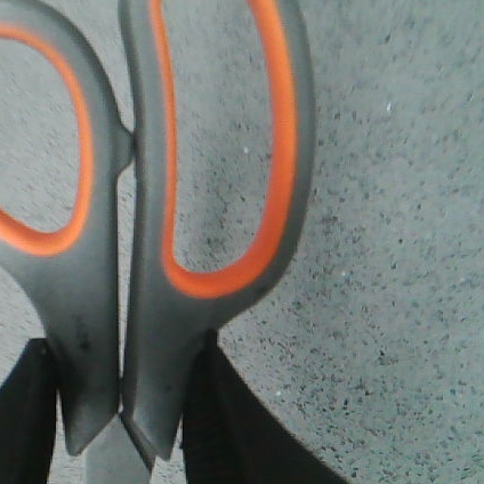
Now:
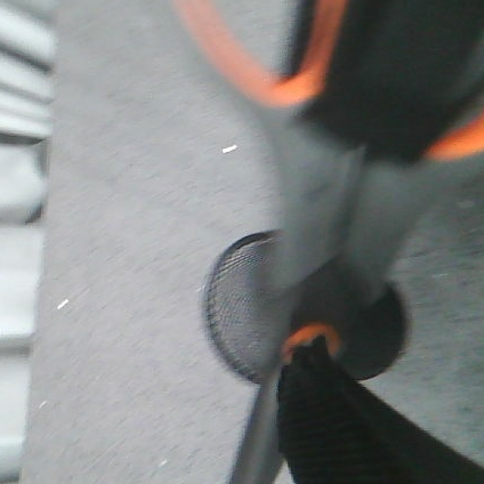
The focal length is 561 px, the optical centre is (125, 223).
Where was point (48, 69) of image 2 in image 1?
out of view
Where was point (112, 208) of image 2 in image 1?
out of view
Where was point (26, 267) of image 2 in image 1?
out of view
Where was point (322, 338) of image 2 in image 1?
moved
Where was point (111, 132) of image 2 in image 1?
out of view
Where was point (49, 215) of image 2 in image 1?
out of view
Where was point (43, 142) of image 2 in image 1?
out of view
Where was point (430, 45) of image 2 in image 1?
moved
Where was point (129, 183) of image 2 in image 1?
out of view
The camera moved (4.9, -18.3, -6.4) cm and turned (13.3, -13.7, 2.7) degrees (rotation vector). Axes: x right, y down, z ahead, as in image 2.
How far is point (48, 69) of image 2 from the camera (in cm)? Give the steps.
Match in image 1: out of view, so can't triangulate
Estimated depth ≈ 71.4 cm
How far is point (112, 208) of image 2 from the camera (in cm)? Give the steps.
Match in image 1: out of view, so can't triangulate
Estimated depth ≈ 56.2 cm
